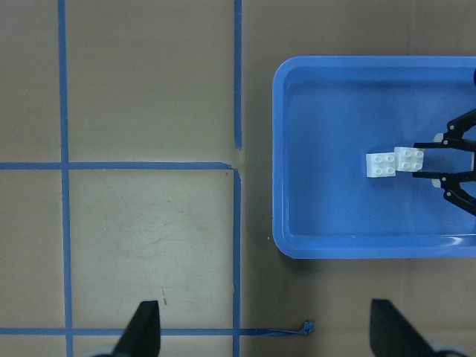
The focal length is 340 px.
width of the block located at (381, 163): 1.4 in
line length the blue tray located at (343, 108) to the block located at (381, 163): 3.6 in
